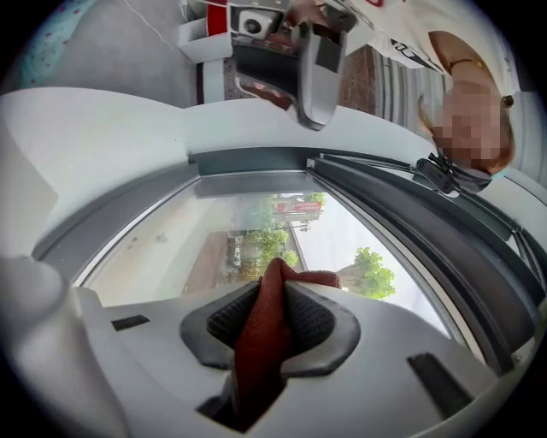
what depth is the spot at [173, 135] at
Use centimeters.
44 cm
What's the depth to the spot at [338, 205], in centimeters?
34 cm
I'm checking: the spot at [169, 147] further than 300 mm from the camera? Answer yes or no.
yes
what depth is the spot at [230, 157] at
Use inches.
23 in
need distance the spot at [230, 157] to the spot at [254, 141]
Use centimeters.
15 cm
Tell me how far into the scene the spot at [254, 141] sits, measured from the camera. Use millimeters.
600 mm
